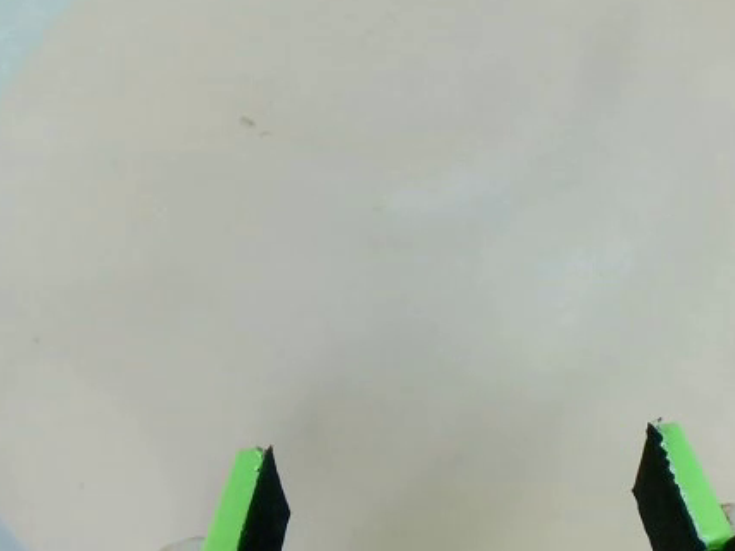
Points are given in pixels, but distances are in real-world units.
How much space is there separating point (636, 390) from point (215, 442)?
25.3 centimetres

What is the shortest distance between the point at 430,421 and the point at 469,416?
0.023m

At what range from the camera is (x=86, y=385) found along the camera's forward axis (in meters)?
0.368

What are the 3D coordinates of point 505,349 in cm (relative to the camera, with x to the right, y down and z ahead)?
(7.8, 4.2, 34.5)

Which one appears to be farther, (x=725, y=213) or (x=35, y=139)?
(x=35, y=139)

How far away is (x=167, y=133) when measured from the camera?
1.207 ft

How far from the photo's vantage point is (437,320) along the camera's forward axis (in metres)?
0.349

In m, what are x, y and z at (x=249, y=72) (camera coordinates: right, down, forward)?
(-0.073, -0.124, 0.365)

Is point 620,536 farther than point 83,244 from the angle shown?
No

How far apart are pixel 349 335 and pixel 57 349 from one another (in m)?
0.194

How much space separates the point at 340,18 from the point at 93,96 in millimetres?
169

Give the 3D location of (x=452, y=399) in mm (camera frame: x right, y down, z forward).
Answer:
(48, 70, 347)

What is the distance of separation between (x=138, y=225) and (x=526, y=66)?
9.99 inches

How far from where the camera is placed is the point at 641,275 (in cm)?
33.9

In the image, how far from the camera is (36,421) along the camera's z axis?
1.217 feet

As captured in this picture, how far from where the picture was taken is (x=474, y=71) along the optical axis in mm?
352

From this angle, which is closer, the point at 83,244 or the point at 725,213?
the point at 725,213

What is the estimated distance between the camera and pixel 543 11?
0.349 metres

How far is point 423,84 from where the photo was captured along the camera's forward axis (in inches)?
13.96

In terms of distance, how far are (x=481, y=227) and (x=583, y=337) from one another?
86 mm

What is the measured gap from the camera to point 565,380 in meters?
0.342
